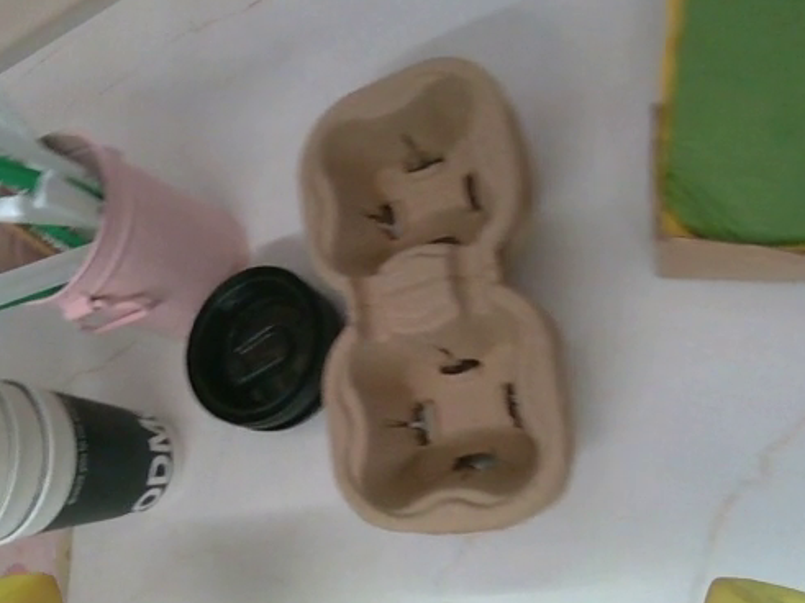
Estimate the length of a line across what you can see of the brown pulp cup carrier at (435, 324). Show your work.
True span ≈ 21.2 cm
Endpoints: (402, 70), (462, 532)
Span in pixels = √((462 − 402)² + (532 − 70)²) = 466 px
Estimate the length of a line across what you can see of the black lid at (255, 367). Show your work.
True span ≈ 8.9 cm
Endpoints: (240, 425), (281, 268)
Span in pixels = √((281 − 240)² + (425 − 268)²) = 162 px
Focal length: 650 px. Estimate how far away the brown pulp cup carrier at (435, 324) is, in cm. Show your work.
Depth = focal length × true span / span in pixels = 650 × 21.2 / 466 = 29.6 cm
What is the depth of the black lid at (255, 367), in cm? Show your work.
Depth = focal length × true span / span in pixels = 650 × 8.9 / 162 = 35.7 cm
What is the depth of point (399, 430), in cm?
31.0
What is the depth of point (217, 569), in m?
0.395
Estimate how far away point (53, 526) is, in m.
0.340
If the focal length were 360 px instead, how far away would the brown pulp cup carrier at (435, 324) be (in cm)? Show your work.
Depth = focal length × true span / span in pixels = 360 × 21.2 / 466 = 16.4 cm
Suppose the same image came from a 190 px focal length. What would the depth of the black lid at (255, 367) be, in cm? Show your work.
Depth = focal length × true span / span in pixels = 190 × 8.9 / 162 = 10.4 cm
